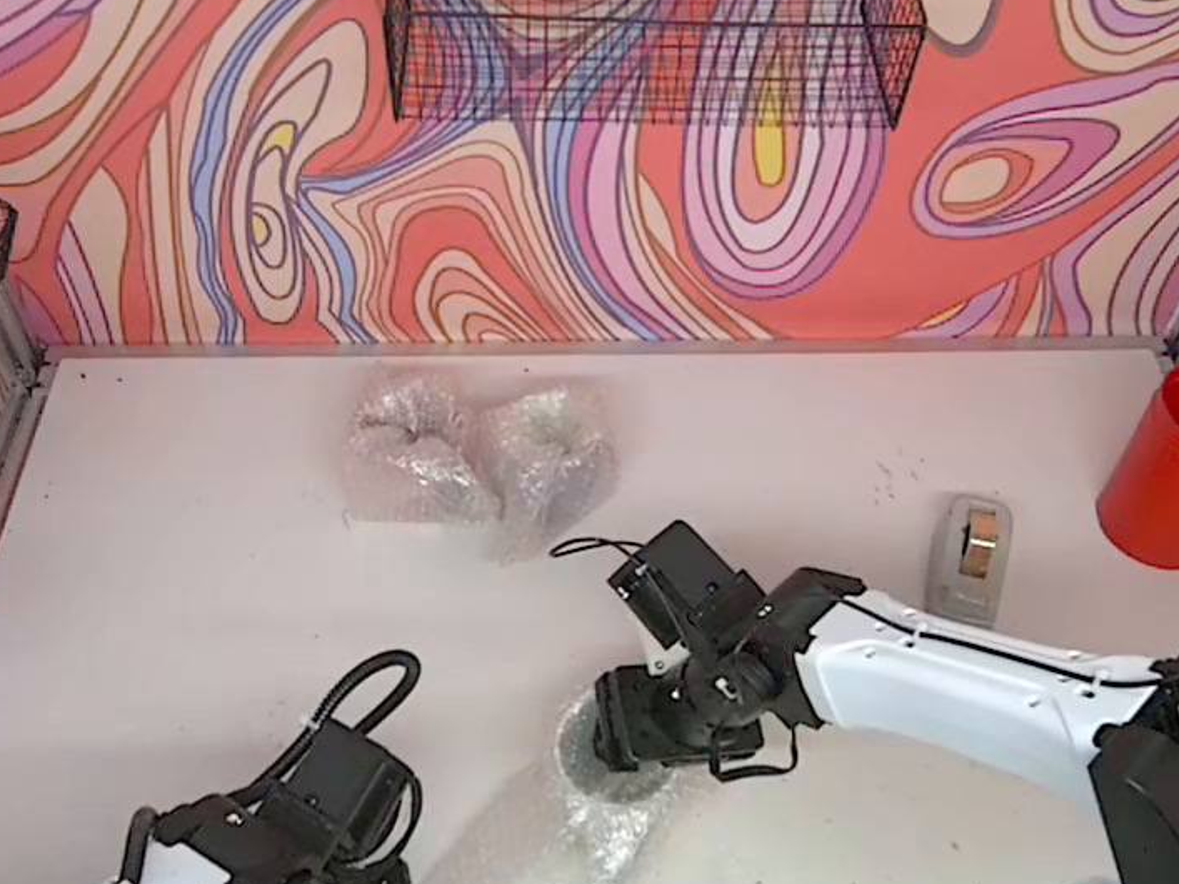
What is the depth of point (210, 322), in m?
1.239
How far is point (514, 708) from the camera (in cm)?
97.1
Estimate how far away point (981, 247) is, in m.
1.187
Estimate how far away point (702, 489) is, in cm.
111.5
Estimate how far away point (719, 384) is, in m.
1.250
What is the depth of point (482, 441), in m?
1.051
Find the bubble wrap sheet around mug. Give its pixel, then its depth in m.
(421, 451), 1.013 m
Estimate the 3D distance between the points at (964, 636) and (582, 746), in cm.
35.5
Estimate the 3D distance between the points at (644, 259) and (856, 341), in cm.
24.7
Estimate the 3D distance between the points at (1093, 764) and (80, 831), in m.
0.457
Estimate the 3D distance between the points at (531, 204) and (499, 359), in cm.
18.1
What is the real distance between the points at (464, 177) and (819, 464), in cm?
42.2
